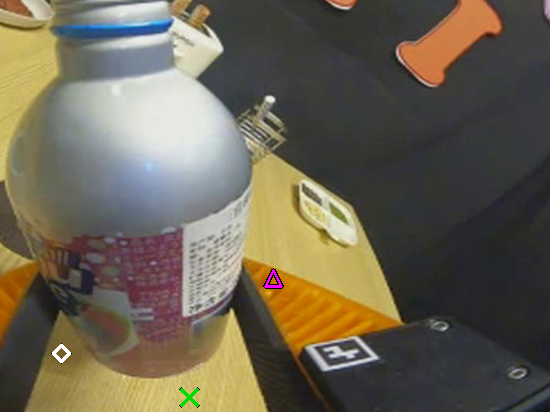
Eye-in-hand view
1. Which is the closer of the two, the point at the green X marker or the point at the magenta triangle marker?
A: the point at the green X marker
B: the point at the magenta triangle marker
B
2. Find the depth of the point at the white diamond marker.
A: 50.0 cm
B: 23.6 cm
B
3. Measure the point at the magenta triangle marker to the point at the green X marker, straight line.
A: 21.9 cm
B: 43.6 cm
A
